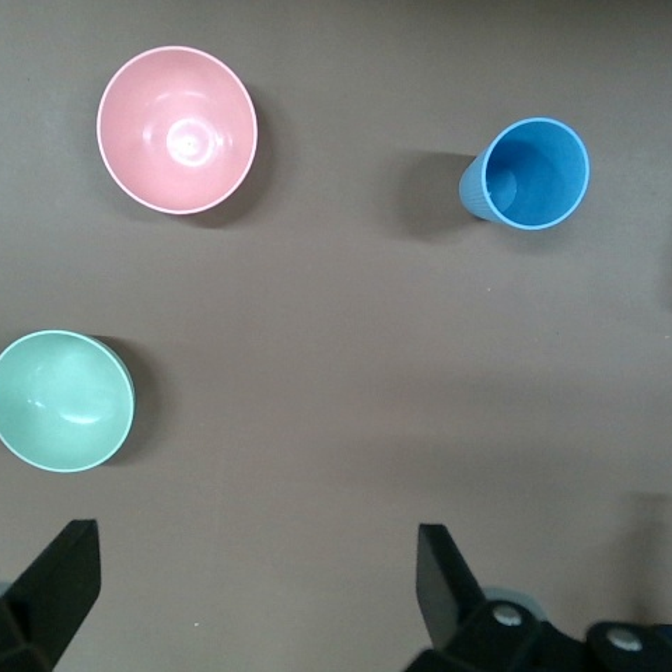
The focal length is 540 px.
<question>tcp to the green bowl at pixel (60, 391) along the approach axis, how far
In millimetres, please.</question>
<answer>378 millimetres</answer>
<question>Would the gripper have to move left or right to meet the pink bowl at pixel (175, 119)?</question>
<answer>Left</answer>
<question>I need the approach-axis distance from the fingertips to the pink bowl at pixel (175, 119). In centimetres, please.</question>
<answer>35.4 centimetres</answer>
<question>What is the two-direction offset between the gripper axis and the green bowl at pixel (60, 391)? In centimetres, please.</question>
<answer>Left by 22.4 centimetres, then down by 3.7 centimetres</answer>
